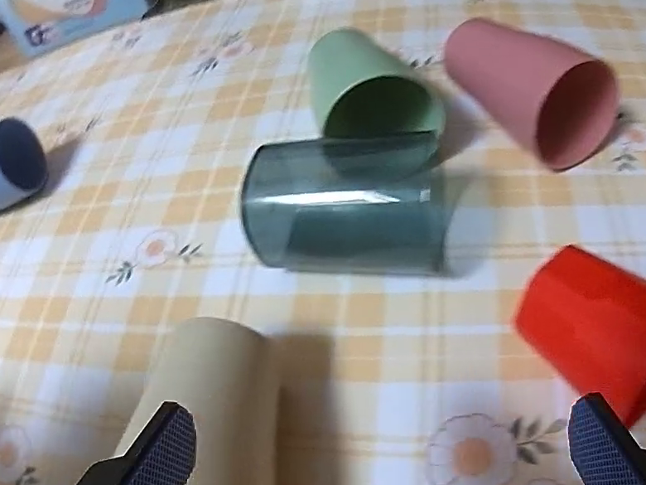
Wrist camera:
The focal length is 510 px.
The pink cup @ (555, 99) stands 0.071 metres high.
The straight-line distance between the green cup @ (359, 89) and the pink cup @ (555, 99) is 0.126 metres.
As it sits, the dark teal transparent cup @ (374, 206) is 0.067 metres tall.
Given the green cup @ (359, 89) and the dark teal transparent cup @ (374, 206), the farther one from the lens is the green cup.
